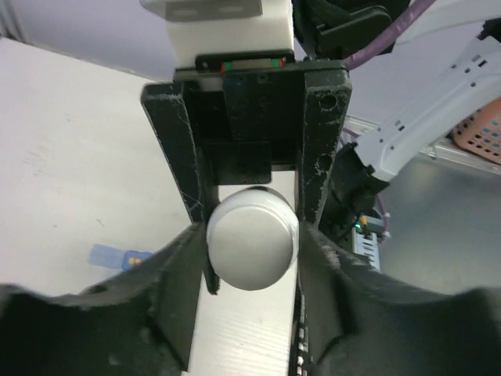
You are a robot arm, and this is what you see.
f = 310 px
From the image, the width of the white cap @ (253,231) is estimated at 4.2 cm.
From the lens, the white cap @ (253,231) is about 13.8 cm away.
